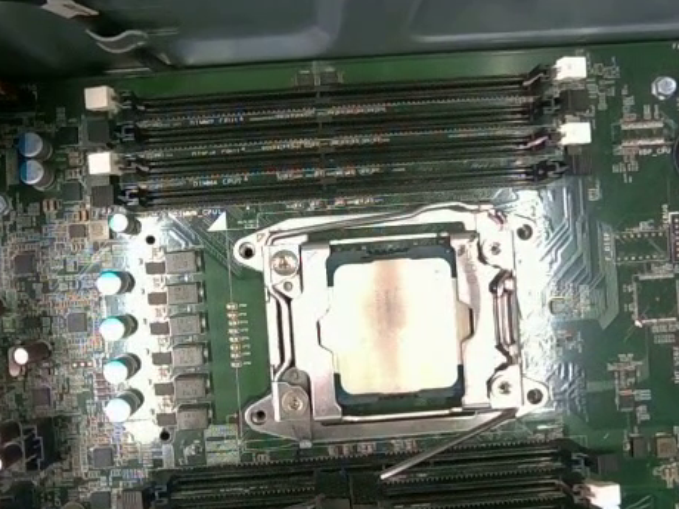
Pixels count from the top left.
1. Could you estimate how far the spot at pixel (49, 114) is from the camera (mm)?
196 millimeters.
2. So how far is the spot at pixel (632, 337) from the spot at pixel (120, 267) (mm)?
179 millimeters.
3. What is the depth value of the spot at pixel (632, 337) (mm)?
206 millimeters.
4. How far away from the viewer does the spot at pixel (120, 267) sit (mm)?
196 millimeters.
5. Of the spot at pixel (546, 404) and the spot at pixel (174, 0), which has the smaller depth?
The spot at pixel (174, 0).
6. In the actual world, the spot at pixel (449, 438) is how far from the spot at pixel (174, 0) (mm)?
163 millimeters.
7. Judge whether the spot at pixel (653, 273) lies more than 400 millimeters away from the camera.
No.
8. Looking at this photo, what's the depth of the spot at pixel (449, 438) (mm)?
200 millimeters.
